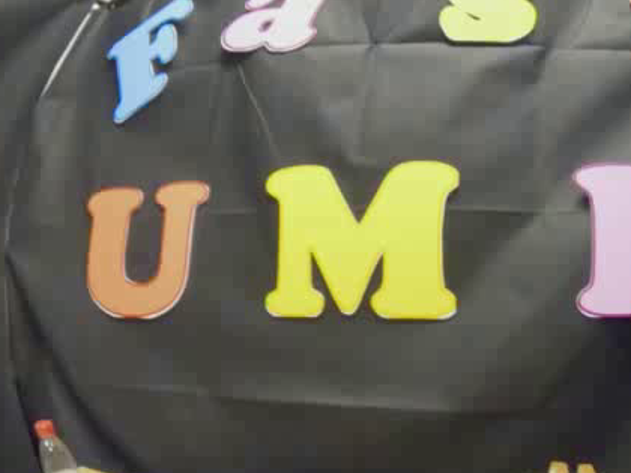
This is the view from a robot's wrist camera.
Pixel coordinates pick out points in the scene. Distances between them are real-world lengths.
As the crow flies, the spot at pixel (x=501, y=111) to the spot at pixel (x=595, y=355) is 54.6 cm.
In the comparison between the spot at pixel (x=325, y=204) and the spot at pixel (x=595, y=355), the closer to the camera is the spot at pixel (x=595, y=355).
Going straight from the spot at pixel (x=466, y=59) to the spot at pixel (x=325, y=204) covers 42.9 cm.
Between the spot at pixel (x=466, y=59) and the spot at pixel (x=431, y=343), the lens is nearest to the spot at pixel (x=431, y=343).
